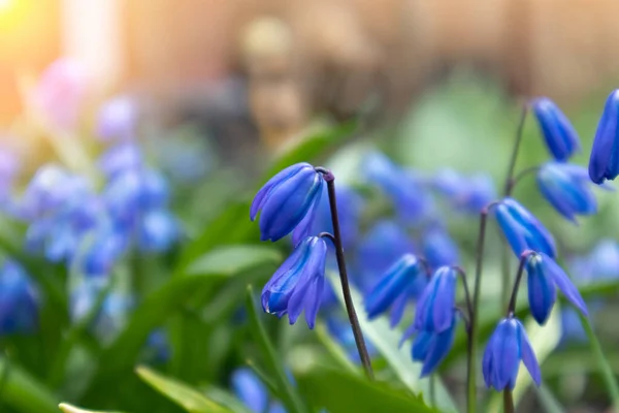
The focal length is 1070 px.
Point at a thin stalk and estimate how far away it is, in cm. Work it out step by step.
Position in the image: (345, 274)
Edge pixels: (322, 168), (367, 377)
Apparent size = √((367 - 322)² + (377 - 168)²) = 214 px
True size ≈ 3.7 cm
Distance = focal length · true size / apparent size = 1070 · 3.7 / 214 = 18.5 cm
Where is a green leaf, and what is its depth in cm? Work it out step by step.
Position in the image: (164, 310)
Edge pixels: (86, 392), (267, 248)
Apparent size = √((267 - 86)² + (392 - 248)²) = 231 px
True size ≈ 5.6 cm
Distance = focal length · true size / apparent size = 1070 · 5.6 / 231 = 25.9 cm
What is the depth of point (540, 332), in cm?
24.5
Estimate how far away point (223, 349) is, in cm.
29.6
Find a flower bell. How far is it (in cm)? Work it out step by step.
Position in the image: (298, 283)
Edge pixels: (281, 316), (320, 237)
Apparent size = √((320 - 281)² + (316 - 237)²) = 88 px
True size ≈ 1.4 cm
Distance = focal length · true size / apparent size = 1070 · 1.4 / 88 = 17.0 cm
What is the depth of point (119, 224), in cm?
29.9
